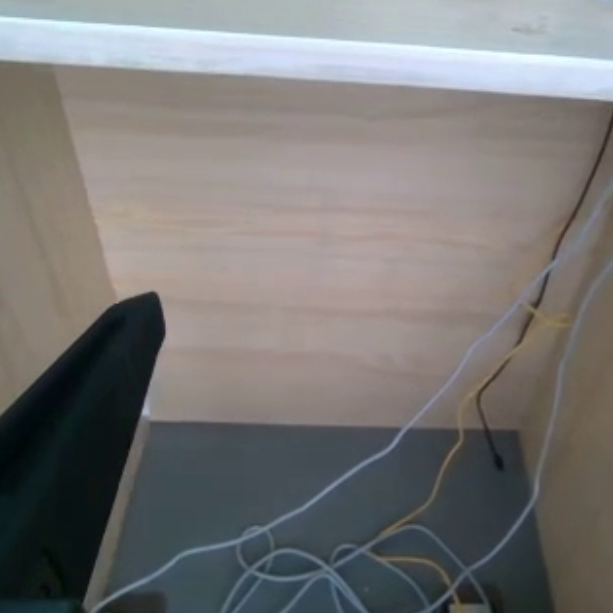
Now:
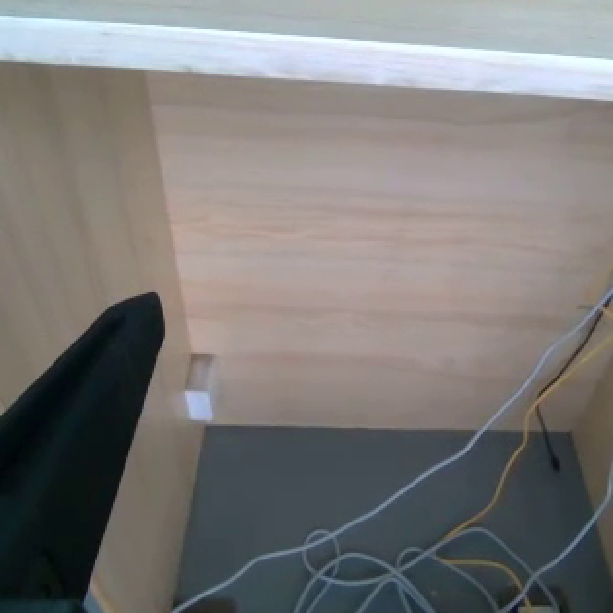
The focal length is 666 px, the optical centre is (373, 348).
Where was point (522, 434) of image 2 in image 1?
[458, 431]
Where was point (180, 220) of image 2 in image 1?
[101, 215]
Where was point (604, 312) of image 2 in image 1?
[530, 309]
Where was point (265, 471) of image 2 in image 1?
[205, 467]
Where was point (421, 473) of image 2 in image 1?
[361, 470]
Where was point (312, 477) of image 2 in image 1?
[251, 473]
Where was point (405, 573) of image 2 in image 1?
[338, 569]
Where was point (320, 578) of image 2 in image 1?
[252, 574]
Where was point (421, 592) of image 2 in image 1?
[352, 588]
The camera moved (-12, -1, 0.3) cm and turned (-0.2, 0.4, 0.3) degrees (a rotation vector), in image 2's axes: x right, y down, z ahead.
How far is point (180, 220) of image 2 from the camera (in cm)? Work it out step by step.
In image 1: (101, 215)
Lens distortion: small
With the camera's turn undone = (101, 215) rotated by (0.2, -0.4, -0.3) degrees = (95, 214)
Parallax in x = 95 - 180 = -85 px
Pixels from centre = 95 - 373 = -278 px
Depth = (focal length * move right - pixels from centre * move ahead) / parallax = (666 * (-12) - (-278) * 0.3) / (-85) = (-7992 - (-83.4)) / (-85) = -7908.6 / (-85) = 93.0 cm
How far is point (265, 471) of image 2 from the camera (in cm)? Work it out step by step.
In image 1: (205, 467)
Lens distortion: small
With the camera's turn undone = (205, 467) rotated by (0.2, -0.4, -0.3) degrees = (201, 466)
Parallax in x = 201 - 265 = -64 px
Pixels from centre = 201 - 373 = -172 px
Depth = (focal length * move right - pixels from centre * move ahead) / parallax = (666 * (-12) - (-172) * 0.3) / (-64) = (-7992 - (-51.6)) / (-64) = -7940.4 / (-64) = 124.1 cm
